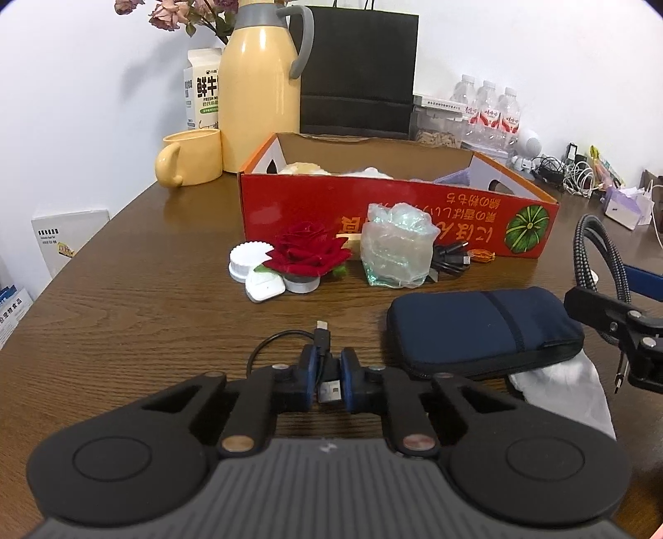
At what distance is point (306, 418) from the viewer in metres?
0.147

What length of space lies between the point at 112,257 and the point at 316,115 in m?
0.463

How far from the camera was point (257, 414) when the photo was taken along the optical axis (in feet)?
0.227

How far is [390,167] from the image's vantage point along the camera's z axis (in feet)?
1.508

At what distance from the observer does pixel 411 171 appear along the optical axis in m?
0.462

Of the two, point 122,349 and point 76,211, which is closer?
point 122,349

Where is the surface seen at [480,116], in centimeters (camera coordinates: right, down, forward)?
(35.8, -38.1, 60.0)

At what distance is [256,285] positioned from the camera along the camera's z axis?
0.706ft

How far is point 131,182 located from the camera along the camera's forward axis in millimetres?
706

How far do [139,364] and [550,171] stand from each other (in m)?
0.925

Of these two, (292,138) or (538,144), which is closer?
(292,138)

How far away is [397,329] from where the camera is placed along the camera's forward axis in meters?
0.175

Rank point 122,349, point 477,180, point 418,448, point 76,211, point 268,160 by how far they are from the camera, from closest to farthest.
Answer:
point 418,448
point 122,349
point 268,160
point 477,180
point 76,211

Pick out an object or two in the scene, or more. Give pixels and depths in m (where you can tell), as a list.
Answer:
- yellow thermos (260, 83): 0.389 m
- short black USB cable (323, 353)
- crumpled plastic wrap (395, 248): 0.218 m
- red cardboard box (318, 200): 0.255 m
- white round lid (245, 261): 0.231 m
- wooden table (145, 314): 0.200 m

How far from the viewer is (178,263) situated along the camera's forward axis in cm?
25.6

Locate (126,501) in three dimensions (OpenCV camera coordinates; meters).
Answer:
(-0.036, 0.039, 0.034)

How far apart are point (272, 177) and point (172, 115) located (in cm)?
60.3

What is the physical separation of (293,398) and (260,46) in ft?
1.562
